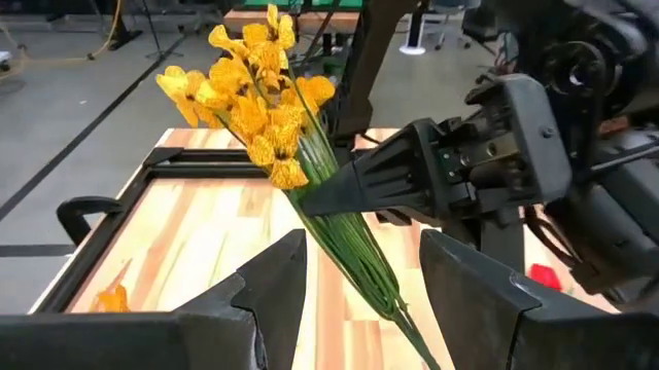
Q: distance between point <374, 28> and point <563, 17>? Use cm. -> 25.6 centimeters
How far is point <44, 82> to point <226, 193>? Use cm. -> 360.3 centimeters
Camera distance of point <469, 192>? Use cm. -> 17.9 centimeters
Point <469, 192> and point <470, 139>: distance? Use cm. -> 2.9 centimeters
Tell me the distance from the viewpoint to point <563, 17>. Use cm. -> 18.0 centimeters
the camera and point <374, 28> more than 100 centimeters apart? Write 1 for yes and 0 for no. -> 0
Determine the additional camera distance of point <226, 193> over point <470, 139>. Use cm. -> 43.9 centimeters
